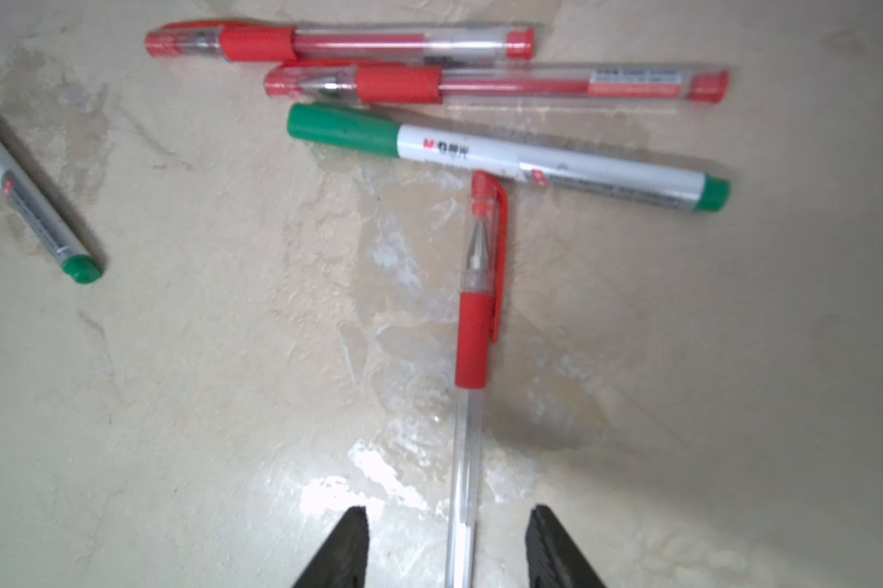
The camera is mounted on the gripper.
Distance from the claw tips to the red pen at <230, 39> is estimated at seventeen centimetres.
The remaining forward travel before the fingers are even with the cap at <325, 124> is eight centimetres.
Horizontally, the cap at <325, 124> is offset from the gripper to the left.
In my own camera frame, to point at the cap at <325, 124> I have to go up.
